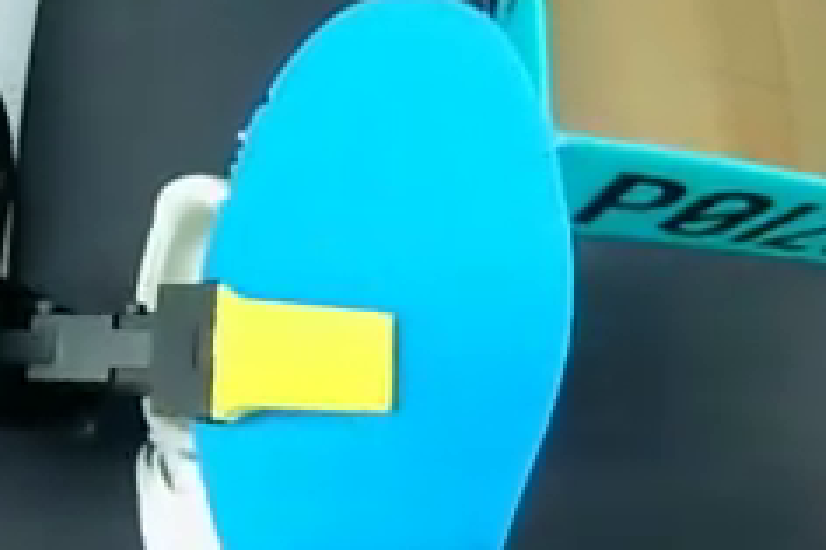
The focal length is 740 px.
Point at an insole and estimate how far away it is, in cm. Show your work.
Pixel: (400, 173)
Opposite edges: (199, 453), (531, 473)
Size in the image = sqrt((531 - 199)**2 + (473 - 453)**2) = 333 px
Actual size ~ 7.6 cm
Distance from the camera = focal length * actual size / size in the image = 740 * 7.6 / 333 = 16.9 cm
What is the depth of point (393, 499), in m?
0.165
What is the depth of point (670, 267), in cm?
49.1
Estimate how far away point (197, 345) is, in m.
0.146
